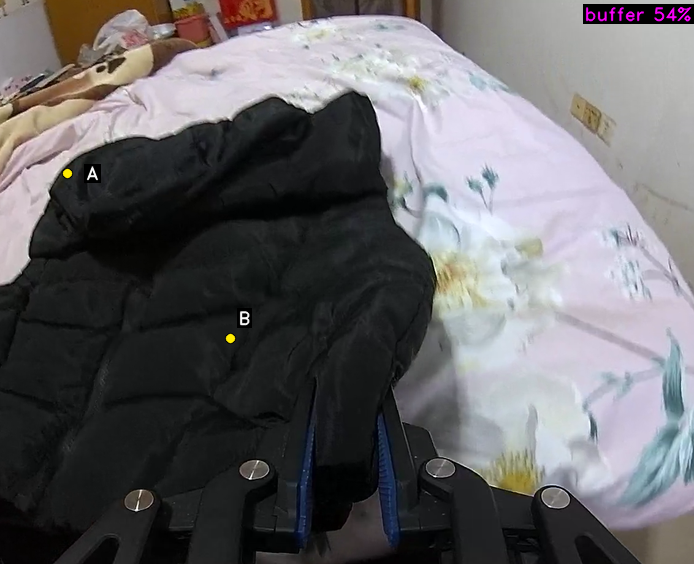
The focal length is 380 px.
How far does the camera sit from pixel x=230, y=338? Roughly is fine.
~27 cm
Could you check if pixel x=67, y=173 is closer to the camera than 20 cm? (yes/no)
no
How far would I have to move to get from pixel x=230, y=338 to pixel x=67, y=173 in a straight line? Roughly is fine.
~32 cm
